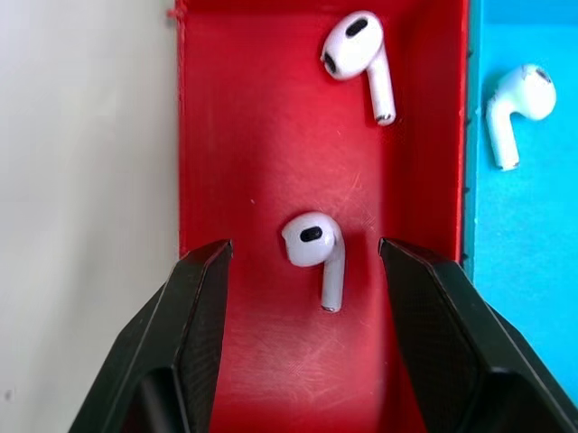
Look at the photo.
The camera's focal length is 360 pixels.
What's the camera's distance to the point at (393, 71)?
About 12.3 cm
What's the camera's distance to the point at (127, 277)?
About 12.1 cm
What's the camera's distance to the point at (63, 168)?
About 11.9 cm
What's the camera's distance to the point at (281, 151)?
About 12.4 cm
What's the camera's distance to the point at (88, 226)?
About 12.0 cm
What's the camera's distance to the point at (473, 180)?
About 9.5 cm
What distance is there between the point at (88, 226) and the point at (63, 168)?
About 2.1 cm
